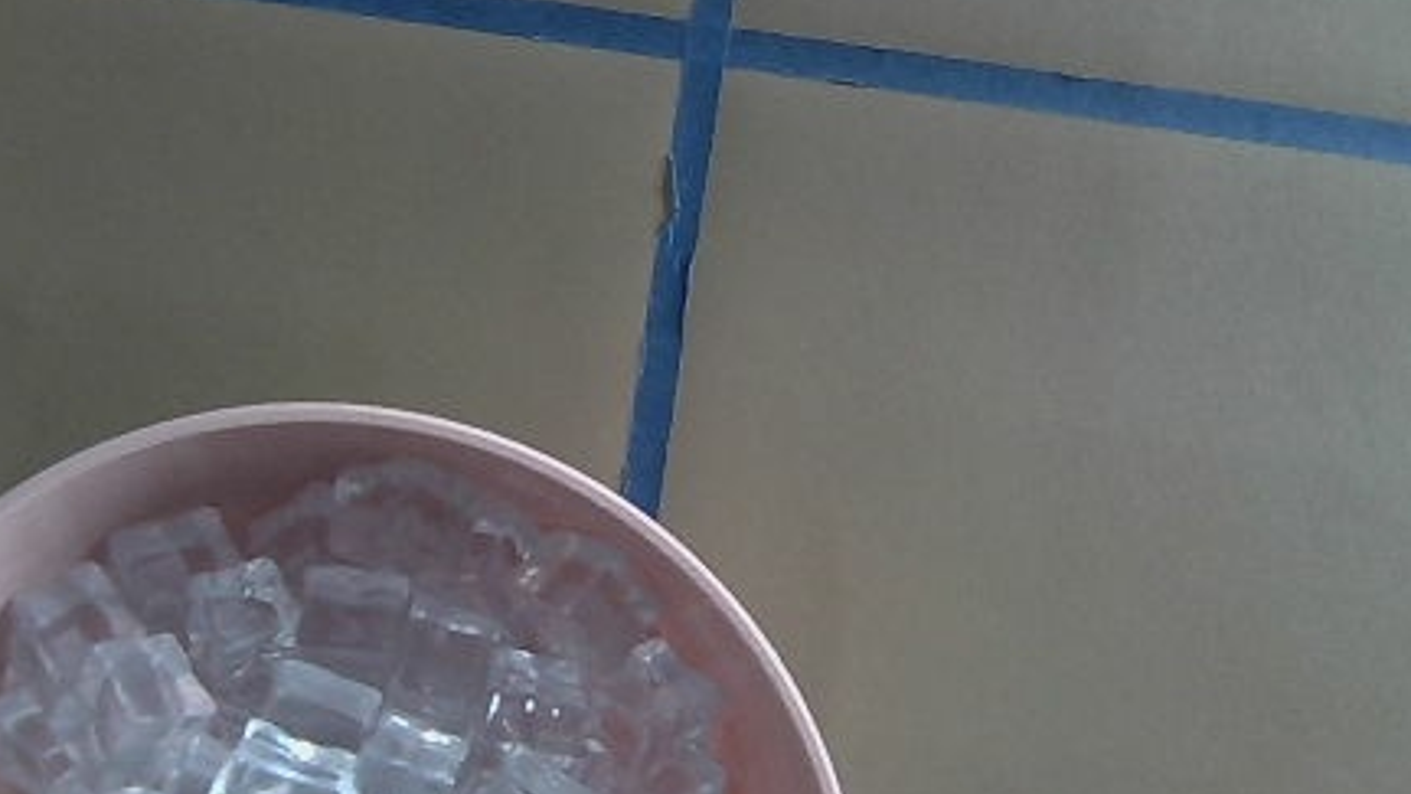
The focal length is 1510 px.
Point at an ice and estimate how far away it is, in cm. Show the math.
Location: (155, 557)
Endpoints: (121, 593), (229, 539)
Size in pixels = √((229 − 121)² + (593 − 539)²) = 121 px
Actual size ≈ 2.5 cm
Depth = focal length × actual size / size in pixels = 1510 × 2.5 / 121 = 31.2 cm
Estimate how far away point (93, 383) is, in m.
0.37
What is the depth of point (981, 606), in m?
0.38
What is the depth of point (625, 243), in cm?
37.4
